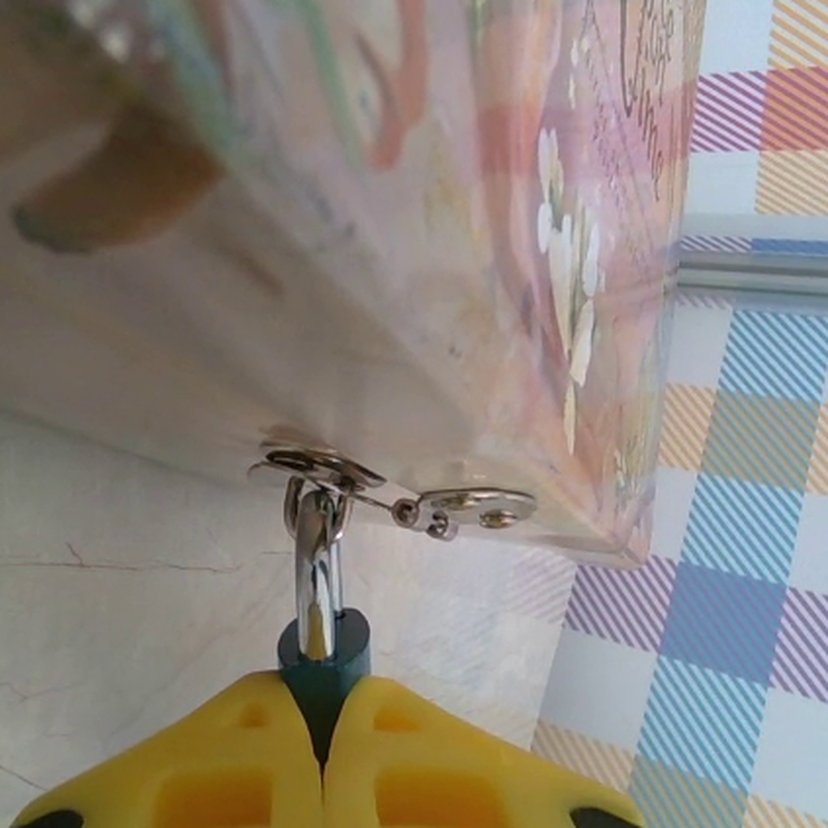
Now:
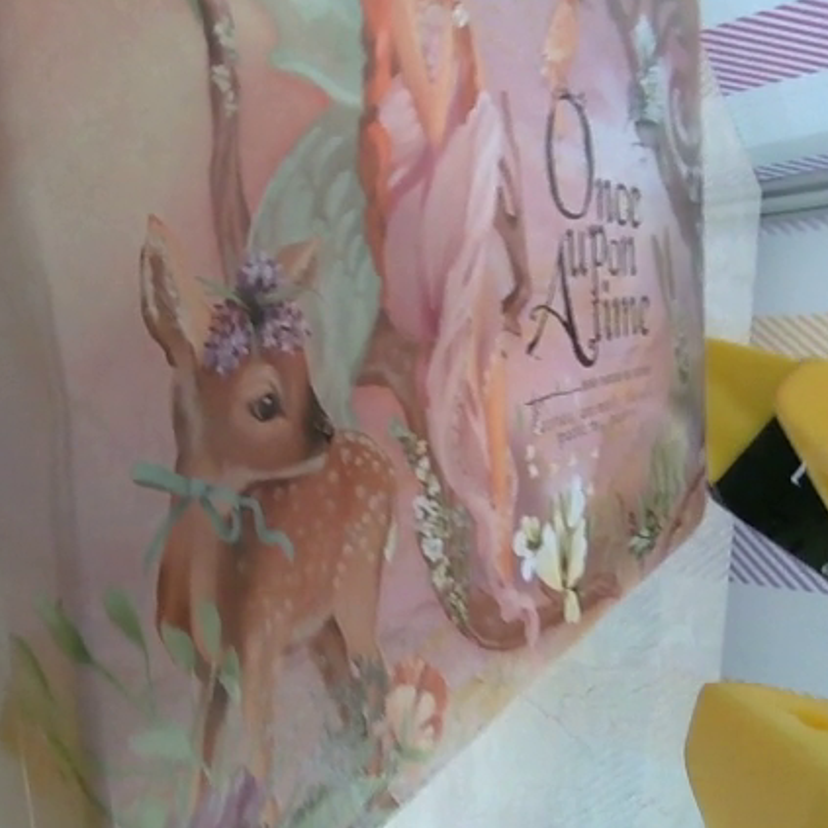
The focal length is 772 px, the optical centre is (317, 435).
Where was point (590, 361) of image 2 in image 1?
moved
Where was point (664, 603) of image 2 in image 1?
[508, 629]
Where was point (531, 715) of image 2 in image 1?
hidden
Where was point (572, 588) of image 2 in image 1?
moved
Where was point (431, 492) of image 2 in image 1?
moved
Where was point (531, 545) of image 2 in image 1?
moved
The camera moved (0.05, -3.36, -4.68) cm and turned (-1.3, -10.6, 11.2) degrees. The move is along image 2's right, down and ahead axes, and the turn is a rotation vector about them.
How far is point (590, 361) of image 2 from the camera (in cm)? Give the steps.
Match in image 1: it moved, so can't triangulate
Estimated depth ≈ 17.9 cm
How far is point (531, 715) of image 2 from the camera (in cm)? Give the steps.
Match in image 1: hidden, so can't triangulate
Estimated depth ≈ 35.9 cm
